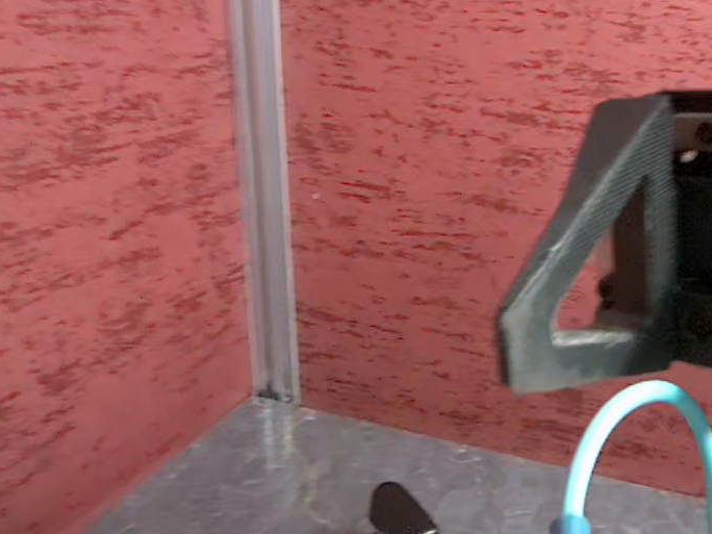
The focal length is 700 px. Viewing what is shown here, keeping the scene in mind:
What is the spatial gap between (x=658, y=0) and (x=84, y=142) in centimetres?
46.5

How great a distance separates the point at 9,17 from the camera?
0.551m

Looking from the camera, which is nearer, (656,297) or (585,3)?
(656,297)

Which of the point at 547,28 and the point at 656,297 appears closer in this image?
the point at 656,297

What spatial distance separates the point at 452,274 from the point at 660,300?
569 millimetres

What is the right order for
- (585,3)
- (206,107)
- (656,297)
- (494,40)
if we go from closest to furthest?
(656,297) < (585,3) < (494,40) < (206,107)

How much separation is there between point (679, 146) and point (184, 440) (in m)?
0.677

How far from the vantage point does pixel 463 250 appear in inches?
28.33

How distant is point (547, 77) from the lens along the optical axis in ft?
2.051

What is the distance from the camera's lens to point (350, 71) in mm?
724

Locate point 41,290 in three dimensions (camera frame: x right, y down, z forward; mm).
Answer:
(-213, 17, 603)

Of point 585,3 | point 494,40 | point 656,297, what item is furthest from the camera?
point 494,40

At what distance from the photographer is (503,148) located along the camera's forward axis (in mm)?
667

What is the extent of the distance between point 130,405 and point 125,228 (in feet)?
0.481

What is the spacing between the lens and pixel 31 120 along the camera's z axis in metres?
0.575

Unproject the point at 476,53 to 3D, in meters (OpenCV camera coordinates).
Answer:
(0.114, -0.186, 0.654)

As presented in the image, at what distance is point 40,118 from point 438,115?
312 mm

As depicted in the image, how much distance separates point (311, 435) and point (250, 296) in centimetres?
16.9

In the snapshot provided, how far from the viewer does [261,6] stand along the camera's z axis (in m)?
0.734

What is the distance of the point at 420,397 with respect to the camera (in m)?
0.800

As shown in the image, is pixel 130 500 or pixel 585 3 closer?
pixel 585 3

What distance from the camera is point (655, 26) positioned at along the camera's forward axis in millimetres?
564

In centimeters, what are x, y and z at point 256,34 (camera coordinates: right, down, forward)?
(-8.3, -20.9, 74.0)
